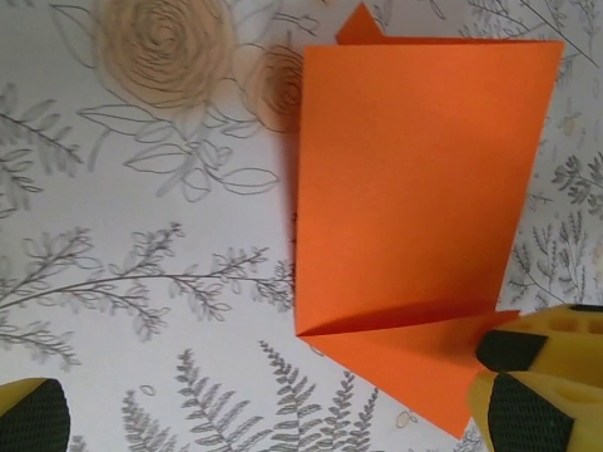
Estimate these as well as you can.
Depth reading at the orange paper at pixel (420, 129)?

16.1 cm

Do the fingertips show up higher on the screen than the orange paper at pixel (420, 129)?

no

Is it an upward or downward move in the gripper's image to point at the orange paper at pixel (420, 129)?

up

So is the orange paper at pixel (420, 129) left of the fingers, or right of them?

right

